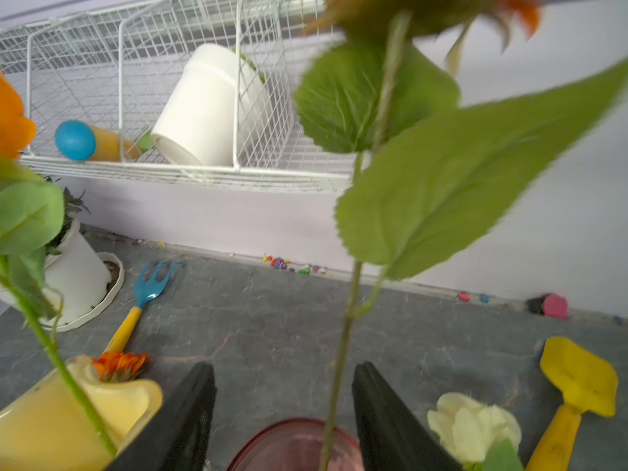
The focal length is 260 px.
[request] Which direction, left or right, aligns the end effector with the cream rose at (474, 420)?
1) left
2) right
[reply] 2
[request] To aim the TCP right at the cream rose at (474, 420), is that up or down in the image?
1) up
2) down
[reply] 2
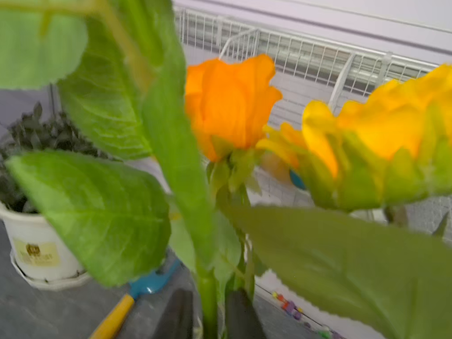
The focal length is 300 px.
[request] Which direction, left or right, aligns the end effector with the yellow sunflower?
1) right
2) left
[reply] 1
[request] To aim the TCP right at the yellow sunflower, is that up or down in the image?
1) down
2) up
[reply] 2
